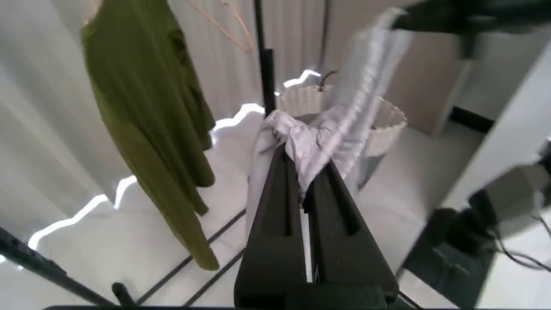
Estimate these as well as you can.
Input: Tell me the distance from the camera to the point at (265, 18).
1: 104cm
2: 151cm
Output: 2: 151cm
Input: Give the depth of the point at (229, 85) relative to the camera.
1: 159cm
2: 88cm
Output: 1: 159cm
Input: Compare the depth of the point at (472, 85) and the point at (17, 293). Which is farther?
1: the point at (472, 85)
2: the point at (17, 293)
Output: 1: the point at (472, 85)
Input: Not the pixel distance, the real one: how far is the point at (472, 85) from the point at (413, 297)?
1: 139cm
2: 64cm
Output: 1: 139cm
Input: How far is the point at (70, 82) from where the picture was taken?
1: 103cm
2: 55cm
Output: 1: 103cm
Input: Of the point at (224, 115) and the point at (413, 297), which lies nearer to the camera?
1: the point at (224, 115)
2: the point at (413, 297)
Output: 2: the point at (413, 297)
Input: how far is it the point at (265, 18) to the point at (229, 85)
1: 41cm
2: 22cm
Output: 1: 41cm
